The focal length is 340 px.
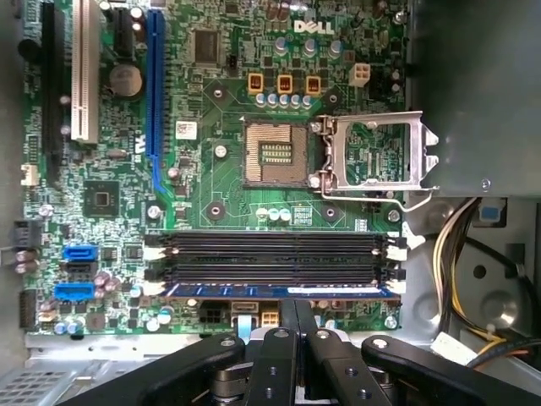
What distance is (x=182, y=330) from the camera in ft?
0.71

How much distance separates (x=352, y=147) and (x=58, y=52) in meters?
0.19

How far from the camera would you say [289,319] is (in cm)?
13.7

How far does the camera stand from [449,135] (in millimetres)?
189

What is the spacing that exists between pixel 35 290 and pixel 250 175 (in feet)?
0.50

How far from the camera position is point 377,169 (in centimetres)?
22.3

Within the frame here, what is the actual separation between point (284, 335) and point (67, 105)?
184 mm

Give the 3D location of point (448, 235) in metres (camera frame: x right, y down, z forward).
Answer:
(0.122, 0.020, 0.228)

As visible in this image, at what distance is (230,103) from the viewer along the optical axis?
8.47 inches

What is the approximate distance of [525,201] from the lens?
0.24 metres

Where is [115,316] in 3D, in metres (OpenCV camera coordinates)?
(-0.100, 0.071, 0.213)

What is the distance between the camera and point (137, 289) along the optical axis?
21.3 cm

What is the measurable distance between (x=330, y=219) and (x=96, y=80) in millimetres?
171

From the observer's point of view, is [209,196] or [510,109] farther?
[209,196]

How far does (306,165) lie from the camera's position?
21.7 centimetres

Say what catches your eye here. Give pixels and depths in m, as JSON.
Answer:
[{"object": "ram", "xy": [338, 290], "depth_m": 0.208}]

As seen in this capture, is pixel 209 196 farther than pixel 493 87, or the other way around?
pixel 209 196

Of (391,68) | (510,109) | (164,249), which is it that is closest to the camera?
(510,109)
